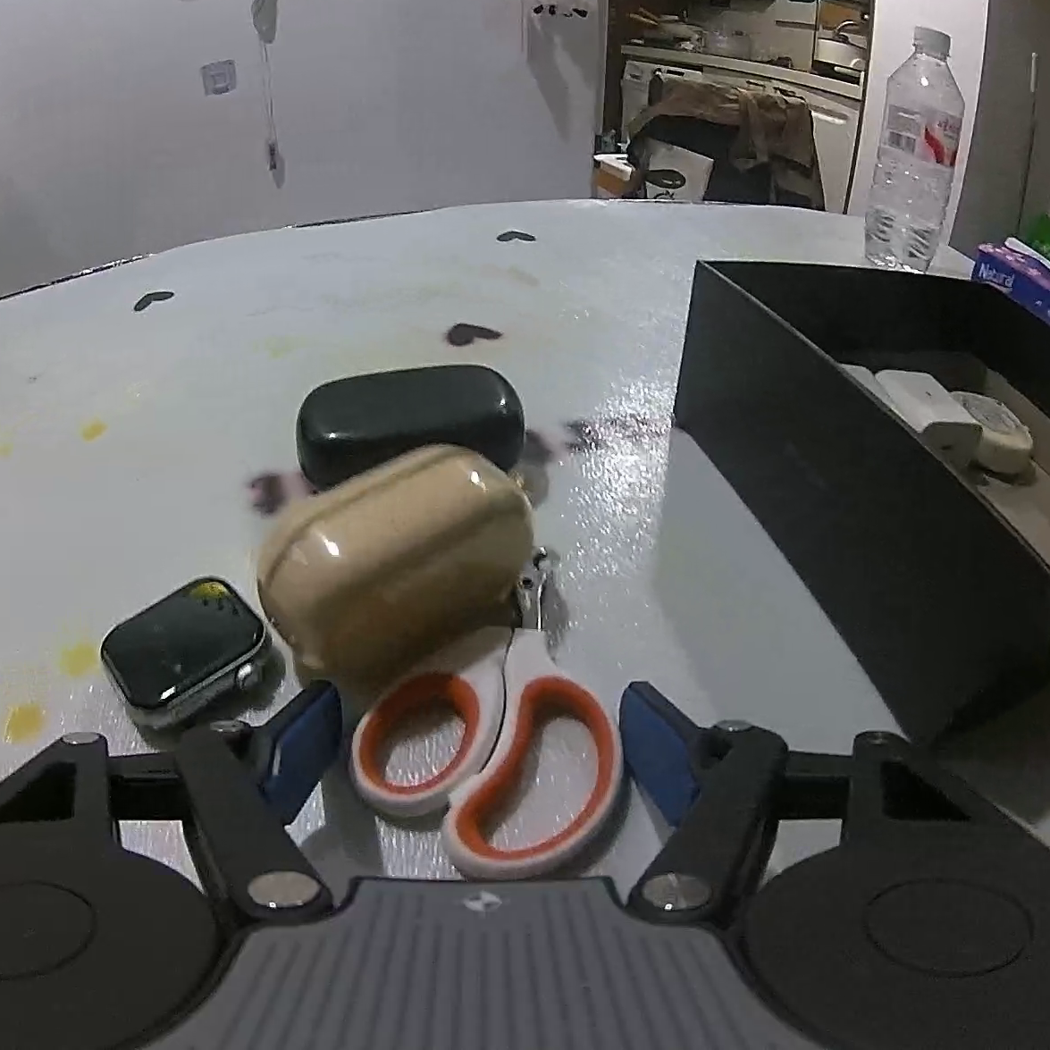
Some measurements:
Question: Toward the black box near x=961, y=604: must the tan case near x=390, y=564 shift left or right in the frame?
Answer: right

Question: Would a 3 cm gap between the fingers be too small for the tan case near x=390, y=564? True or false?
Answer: True.

